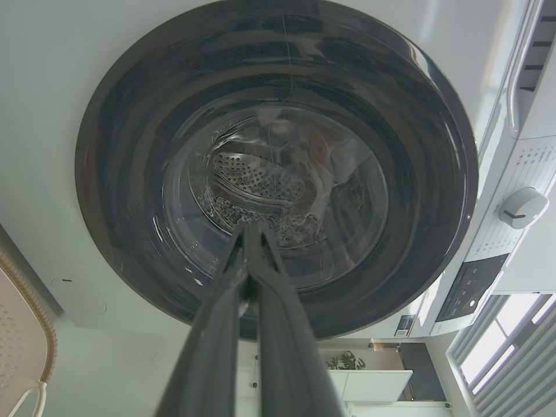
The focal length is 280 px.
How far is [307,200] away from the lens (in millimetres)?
400

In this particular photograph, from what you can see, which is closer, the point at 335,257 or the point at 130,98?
the point at 130,98

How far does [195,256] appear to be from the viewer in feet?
1.38

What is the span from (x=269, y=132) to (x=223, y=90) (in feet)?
0.26

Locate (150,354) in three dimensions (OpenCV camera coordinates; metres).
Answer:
(-0.480, 0.556, 0.998)

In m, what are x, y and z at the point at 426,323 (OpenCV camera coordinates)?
(0.249, 0.194, 0.488)

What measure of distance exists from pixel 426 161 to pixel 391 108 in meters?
0.07

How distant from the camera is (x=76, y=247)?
0.41 metres

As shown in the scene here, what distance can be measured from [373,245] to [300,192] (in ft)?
0.39

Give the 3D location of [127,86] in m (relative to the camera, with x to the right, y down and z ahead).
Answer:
(-0.140, -0.114, 0.252)

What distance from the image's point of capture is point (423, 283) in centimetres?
38.6

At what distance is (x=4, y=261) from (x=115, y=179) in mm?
185

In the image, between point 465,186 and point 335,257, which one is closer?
point 465,186

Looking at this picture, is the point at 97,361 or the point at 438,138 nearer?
the point at 438,138

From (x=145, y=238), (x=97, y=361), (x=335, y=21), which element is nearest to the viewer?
(x=335, y=21)

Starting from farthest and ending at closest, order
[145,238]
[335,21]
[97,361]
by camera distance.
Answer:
[97,361] > [145,238] > [335,21]

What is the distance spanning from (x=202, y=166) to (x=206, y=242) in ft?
0.42

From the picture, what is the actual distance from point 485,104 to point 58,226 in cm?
55.2

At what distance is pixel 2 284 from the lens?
1.043ft

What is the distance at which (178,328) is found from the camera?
50.3 cm

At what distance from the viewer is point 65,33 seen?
254 mm

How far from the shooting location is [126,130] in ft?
0.91

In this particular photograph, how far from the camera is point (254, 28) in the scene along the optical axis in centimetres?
24.0
